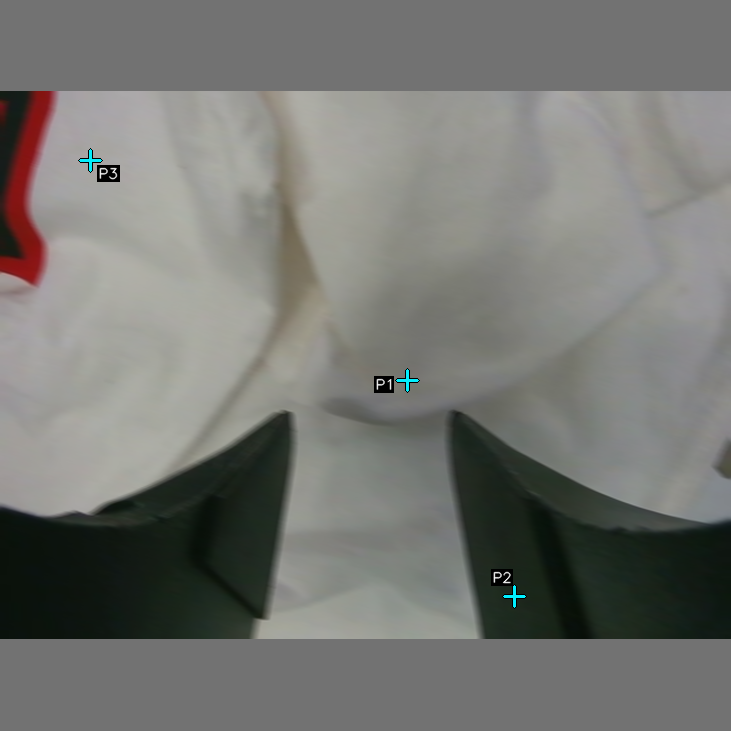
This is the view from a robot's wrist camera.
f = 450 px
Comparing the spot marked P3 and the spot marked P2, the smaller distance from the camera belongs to the spot marked P2.
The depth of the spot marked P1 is 18 centimetres.
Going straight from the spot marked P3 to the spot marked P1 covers 17 centimetres.
